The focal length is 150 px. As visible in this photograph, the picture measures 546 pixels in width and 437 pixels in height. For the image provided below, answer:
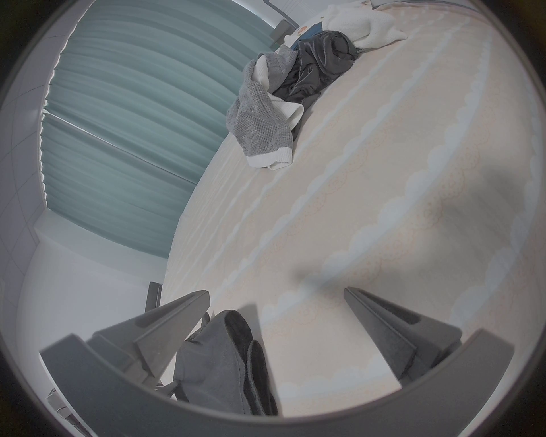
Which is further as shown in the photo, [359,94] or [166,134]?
[166,134]

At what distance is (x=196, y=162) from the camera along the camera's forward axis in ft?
4.488

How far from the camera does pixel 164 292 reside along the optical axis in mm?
786

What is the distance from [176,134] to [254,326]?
161.3 centimetres

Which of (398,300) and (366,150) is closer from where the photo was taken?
(398,300)

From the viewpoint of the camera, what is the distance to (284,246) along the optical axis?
6.05 inches

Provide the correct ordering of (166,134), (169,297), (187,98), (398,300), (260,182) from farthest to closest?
(166,134) → (187,98) → (169,297) → (260,182) → (398,300)

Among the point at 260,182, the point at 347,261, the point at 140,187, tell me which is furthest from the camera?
the point at 140,187

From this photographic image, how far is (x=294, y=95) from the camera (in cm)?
20.3

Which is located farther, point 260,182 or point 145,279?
point 145,279

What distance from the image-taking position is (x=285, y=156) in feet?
0.660

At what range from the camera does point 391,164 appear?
0.094 m

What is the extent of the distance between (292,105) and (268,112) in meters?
0.044

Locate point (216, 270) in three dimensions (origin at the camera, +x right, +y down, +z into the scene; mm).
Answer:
(-106, 98, 259)

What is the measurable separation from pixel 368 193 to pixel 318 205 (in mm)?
47

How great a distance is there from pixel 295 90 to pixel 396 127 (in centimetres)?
18.5

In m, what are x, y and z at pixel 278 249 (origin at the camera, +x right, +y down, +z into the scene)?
(0.006, 0.034, 0.159)

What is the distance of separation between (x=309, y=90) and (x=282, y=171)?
0.157 meters

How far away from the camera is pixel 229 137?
0.822m

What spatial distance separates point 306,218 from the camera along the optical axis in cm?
14.5

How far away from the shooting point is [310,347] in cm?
9.1

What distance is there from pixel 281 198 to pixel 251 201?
0.077 m

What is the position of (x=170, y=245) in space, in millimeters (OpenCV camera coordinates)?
(-1625, 417, 2030)
